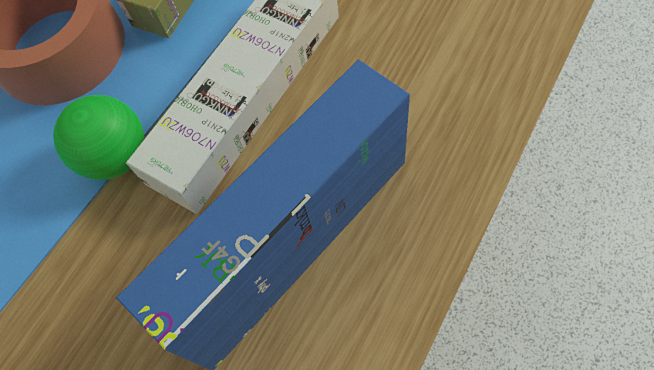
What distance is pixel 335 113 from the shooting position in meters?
0.315

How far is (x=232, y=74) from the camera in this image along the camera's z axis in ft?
1.293

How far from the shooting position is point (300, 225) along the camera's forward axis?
31.1 centimetres

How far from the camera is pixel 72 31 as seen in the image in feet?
1.326

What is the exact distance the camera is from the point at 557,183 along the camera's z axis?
1.024 meters

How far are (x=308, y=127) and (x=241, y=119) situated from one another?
0.087 m

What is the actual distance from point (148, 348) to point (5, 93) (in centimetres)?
23.7

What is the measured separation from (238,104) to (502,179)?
18.1 cm

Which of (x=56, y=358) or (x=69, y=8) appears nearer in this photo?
(x=56, y=358)

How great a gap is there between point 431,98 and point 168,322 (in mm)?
240

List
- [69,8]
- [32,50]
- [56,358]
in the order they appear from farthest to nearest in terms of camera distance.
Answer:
[69,8], [32,50], [56,358]

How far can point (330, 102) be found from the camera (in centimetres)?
31.8

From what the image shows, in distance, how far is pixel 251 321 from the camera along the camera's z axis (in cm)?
34.7

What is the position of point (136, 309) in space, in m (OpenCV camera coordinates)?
(-0.092, 0.060, 0.280)

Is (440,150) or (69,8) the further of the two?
(69,8)

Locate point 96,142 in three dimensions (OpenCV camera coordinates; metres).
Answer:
(-0.144, -0.026, 0.363)

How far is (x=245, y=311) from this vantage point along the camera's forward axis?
328 mm
